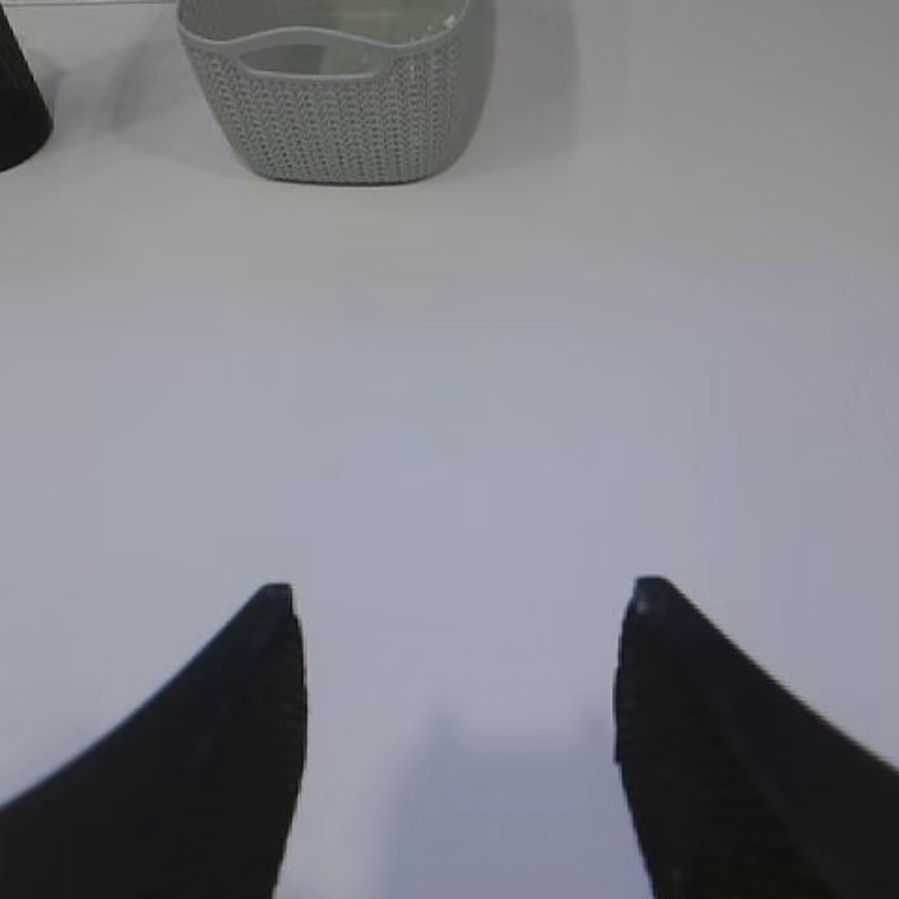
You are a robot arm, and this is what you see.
Is the green basket at (332, 113) left or right of the robot hand? Use a full sentence.
From the hand's current position, the green basket at (332, 113) is to the left.
Vertical offset of the green basket at (332, 113) w.r.t. gripper axis, tool frame. Use a full sentence.
Looking through the wrist camera, the vertical separation between the gripper's forward line and the green basket at (332, 113) is 1.8 cm up.
How much further along its pointing direction must the tool tip go to reach the level of the green basket at (332, 113)? Use a full sentence.
Measured along the approach axis, the fingertips are short of the green basket at (332, 113) by 39.5 cm.
